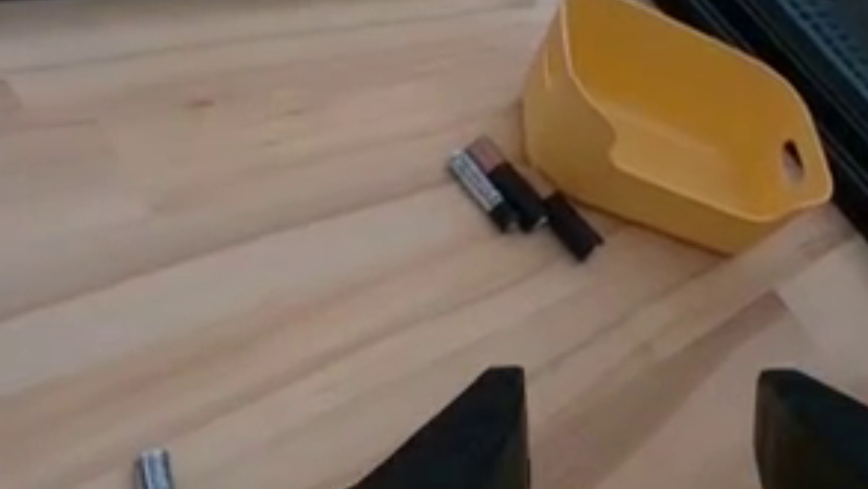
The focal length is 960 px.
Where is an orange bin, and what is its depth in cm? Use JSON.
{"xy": [670, 131], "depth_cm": 53.4}
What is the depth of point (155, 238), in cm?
33.2
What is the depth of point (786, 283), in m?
0.514
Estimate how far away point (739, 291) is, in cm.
48.6
